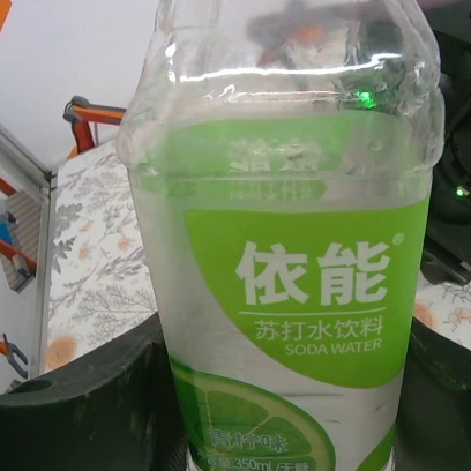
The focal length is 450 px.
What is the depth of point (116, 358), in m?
0.091
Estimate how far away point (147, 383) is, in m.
0.090
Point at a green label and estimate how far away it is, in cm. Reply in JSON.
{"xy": [318, 285], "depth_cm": 7.6}
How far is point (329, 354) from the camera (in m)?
0.083
